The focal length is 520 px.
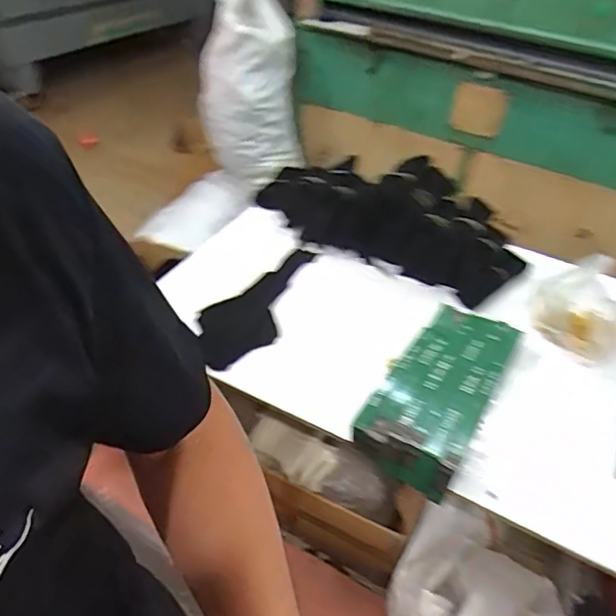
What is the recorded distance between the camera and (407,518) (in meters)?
1.28

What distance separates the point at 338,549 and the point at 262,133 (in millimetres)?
1560

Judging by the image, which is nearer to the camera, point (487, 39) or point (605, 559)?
point (605, 559)

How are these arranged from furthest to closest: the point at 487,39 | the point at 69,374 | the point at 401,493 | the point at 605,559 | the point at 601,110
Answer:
the point at 487,39 > the point at 601,110 > the point at 401,493 > the point at 605,559 > the point at 69,374

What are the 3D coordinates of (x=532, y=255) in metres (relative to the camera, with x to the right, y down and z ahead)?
(0.624, -0.145, 1.430)

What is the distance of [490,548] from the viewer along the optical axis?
142.5 cm

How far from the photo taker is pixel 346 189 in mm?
1446

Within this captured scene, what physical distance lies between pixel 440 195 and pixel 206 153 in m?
1.68

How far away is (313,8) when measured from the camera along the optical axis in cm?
199.9

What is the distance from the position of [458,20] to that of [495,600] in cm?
188.3

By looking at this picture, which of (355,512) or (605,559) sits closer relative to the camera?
(605,559)

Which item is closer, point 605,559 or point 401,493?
point 605,559

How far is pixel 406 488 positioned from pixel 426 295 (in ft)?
1.60

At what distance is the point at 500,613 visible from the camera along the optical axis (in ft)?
4.24

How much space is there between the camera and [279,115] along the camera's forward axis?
2.06 metres

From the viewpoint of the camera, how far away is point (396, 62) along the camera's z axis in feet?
6.84

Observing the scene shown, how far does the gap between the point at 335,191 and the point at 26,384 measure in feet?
4.38

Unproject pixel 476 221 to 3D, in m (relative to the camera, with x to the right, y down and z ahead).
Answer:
(0.434, -0.223, 1.328)

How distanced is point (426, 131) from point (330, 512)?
173.2 cm

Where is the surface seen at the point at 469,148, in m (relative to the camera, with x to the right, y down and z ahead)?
(0.708, -0.700, 2.256)

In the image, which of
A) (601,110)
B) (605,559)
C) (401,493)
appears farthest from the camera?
(601,110)

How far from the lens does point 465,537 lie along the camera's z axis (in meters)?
1.44

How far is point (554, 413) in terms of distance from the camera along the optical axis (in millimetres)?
1079
